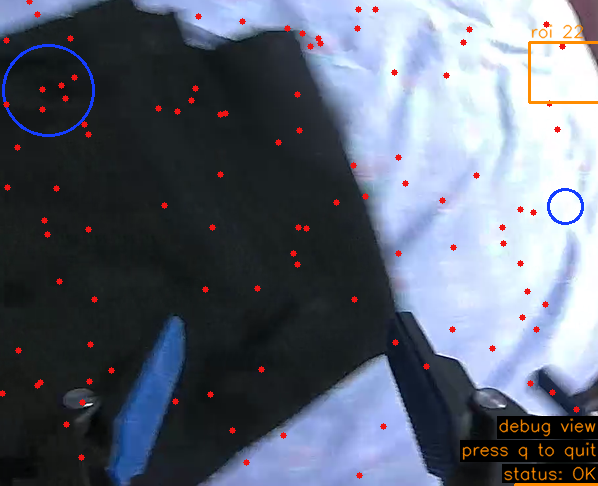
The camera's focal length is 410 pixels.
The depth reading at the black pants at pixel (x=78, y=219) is 19 cm.
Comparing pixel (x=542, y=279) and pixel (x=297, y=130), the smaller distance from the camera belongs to pixel (x=297, y=130).
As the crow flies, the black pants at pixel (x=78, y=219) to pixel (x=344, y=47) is 20 cm.
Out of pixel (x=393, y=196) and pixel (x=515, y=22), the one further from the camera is pixel (x=515, y=22).
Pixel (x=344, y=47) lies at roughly 25 cm from the camera.
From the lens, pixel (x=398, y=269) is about 27 cm away.
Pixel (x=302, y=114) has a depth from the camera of 24 cm.
